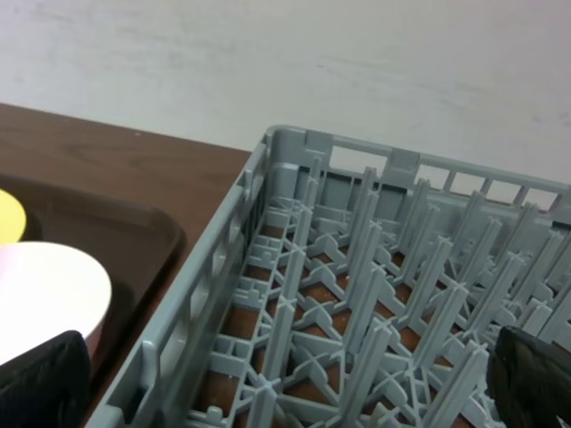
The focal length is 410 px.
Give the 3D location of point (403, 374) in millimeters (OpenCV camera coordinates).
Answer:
(83, 113, 286)

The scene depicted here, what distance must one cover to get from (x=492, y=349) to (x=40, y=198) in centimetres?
44.6

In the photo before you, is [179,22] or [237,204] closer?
[237,204]

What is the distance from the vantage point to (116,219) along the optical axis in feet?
1.347

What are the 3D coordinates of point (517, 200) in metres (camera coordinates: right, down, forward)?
(0.256, -0.015, 0.451)

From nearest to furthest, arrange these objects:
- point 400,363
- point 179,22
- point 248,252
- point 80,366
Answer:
point 80,366, point 400,363, point 248,252, point 179,22

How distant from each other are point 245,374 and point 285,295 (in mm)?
58

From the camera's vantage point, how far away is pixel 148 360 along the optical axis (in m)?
0.177

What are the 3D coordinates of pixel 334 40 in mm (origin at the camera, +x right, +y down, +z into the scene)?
(63, -220, 521)

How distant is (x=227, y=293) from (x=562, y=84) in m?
0.498

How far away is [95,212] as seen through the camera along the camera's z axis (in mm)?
413

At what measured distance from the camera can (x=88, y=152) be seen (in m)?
0.527

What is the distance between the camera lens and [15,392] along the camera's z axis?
0.239ft

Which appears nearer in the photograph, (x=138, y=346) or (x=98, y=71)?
(x=138, y=346)

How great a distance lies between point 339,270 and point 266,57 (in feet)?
1.020

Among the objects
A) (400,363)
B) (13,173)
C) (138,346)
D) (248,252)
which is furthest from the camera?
(13,173)

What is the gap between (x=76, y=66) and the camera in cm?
57.7

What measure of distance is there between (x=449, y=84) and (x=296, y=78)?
0.650ft

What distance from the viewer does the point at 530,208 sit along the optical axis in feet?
1.372

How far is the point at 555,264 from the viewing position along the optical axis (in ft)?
1.392

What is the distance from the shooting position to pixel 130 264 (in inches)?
14.10

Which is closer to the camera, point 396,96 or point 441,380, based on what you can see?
point 441,380

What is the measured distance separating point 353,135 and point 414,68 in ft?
0.378
